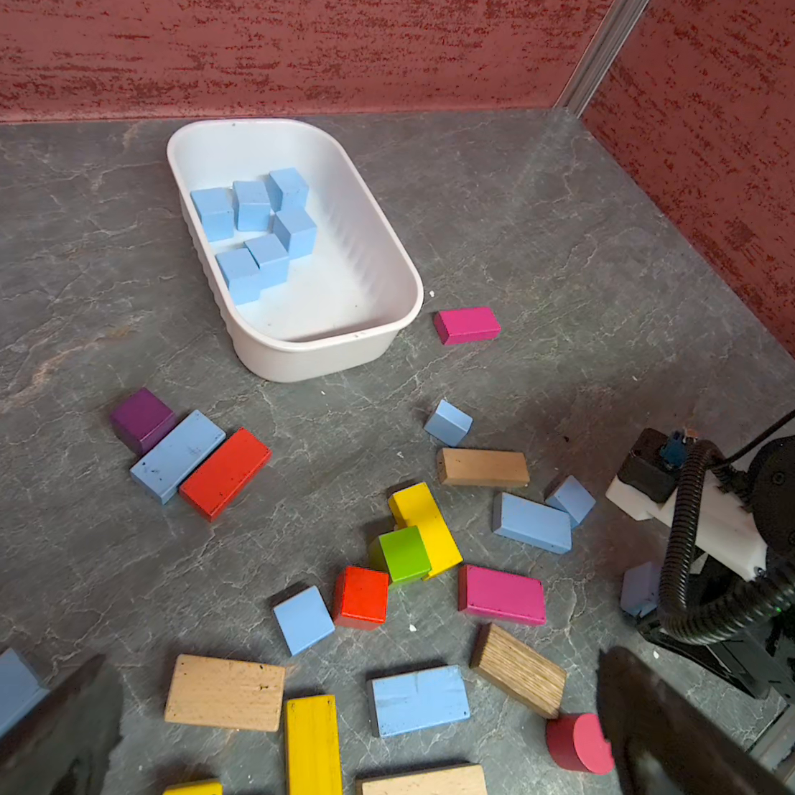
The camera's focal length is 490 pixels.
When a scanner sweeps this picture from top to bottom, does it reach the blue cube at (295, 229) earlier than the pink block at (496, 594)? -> yes
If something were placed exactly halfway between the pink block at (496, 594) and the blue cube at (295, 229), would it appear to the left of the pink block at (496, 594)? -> yes
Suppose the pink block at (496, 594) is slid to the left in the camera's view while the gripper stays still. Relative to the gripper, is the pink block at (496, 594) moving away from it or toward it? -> toward it
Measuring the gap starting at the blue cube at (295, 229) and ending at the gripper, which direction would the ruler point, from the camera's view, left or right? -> right
